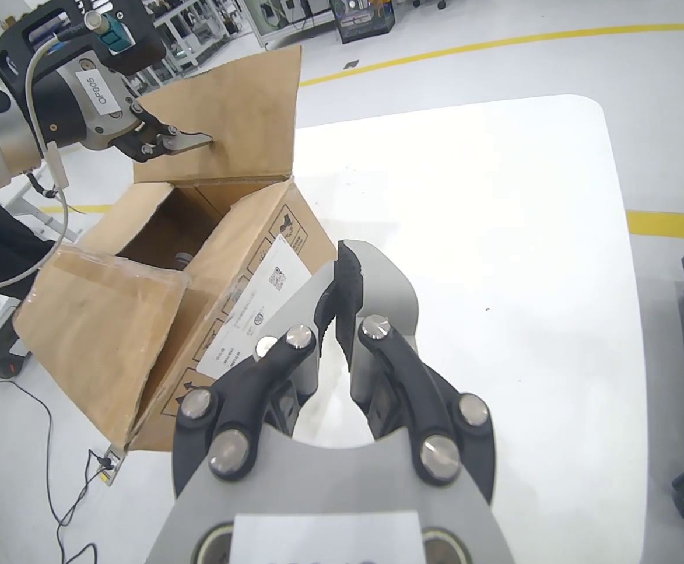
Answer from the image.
[request] Please determine whether pixel (445,428) is closer to the camera than pixel (447,332).
[reply] Yes.
[request] Depth estimate for pixel (278,170), please. Use a full sentence.
[reply] The estimated depth of pixel (278,170) from the camera is 10.6 inches.
[request] I want to know how far the white label at (258,304) is from the camera. Use a full sentence.
[reply] The camera is separated from the white label at (258,304) by 10.5 inches.
[request] Distance of pixel (523,399) from the lens? Use a full sentence.
[reply] In this image, the depth of pixel (523,399) is roughly 9.6 inches.
[request] Measure how far pixel (603,421) and the white label at (258,304) are from each other. Use a full sentence.
[reply] The vector from pixel (603,421) to the white label at (258,304) has a length of 12.2 inches.
[request] What's the camera depth reading for pixel (467,138)? Use a full sentence.
[reply] Along the camera's viewing axis, pixel (467,138) is 16.6 inches out.
[request] Give me the range from the camera to pixel (603,421). Use a full sentence.
[reply] The depth of pixel (603,421) is 8.5 inches.
